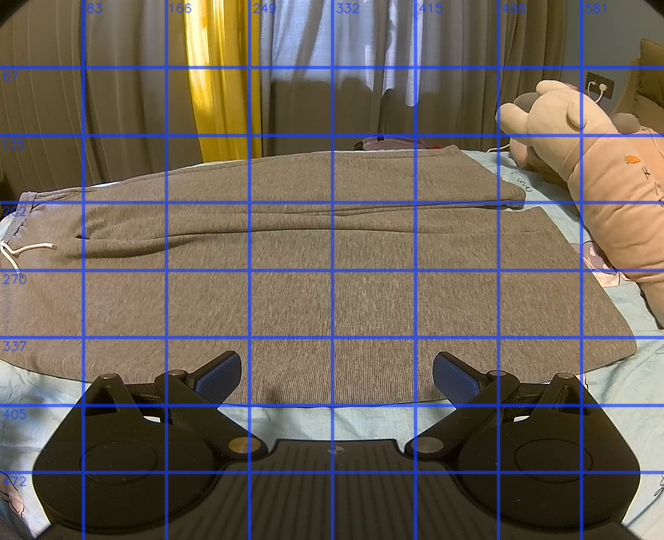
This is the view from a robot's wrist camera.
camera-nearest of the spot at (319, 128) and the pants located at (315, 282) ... The pants located at (315, 282).
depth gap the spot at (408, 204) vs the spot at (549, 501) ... 34.7 cm.
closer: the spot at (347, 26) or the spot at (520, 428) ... The spot at (520, 428).
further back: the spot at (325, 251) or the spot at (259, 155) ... The spot at (259, 155).
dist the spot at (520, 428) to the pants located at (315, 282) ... 23.7 cm.
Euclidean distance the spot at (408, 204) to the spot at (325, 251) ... 14.2 cm.
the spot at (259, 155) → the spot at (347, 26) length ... 64.4 cm.
